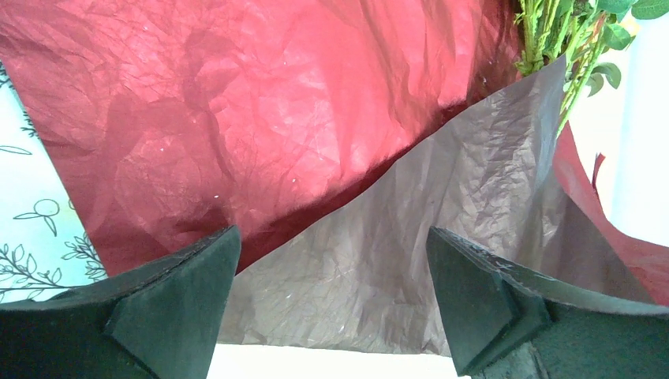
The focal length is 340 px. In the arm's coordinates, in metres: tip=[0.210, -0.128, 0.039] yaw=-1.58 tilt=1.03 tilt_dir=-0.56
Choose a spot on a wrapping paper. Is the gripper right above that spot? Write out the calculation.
Wrapping paper: pixel (50, 260)
Where the gripper would land: (292, 227)
Gap right in the image ≈ -0.095 m
Gap up in the image ≈ -0.003 m
Image right, in the arm's axes = (cos(yaw), sin(yaw)) = (cos(-1.58), sin(-1.58)) = (-0.009, -1.000)
Image up, in the arm's axes = (-sin(yaw), cos(yaw)) = (1.000, -0.009)
Move = gap right · image right + gap up · image up = -0.095 · (-0.009, -1.000) + (-0.003) · (1.000, -0.009) = (-0.002, 0.095) m
Goal = tip + move = (0.210, -0.128) + (-0.002, 0.095) = (0.208, -0.033) m
Distance to move = √((-0.002)² + 0.095²) = 0.095 m
Lined up (within 0.02 m)? 0.095 ≥ 0.02, so no
